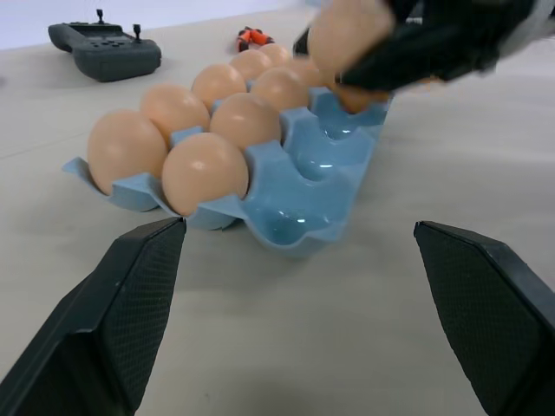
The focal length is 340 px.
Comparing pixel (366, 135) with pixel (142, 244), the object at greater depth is pixel (366, 135).
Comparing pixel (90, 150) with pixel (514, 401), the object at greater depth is pixel (90, 150).
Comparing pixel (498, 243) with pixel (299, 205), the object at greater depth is pixel (299, 205).
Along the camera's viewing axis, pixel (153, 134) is 182 mm out.
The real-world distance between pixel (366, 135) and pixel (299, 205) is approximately 67 mm.
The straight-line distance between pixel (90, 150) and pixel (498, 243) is 185 mm.
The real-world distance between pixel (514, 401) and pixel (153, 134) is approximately 180 mm.
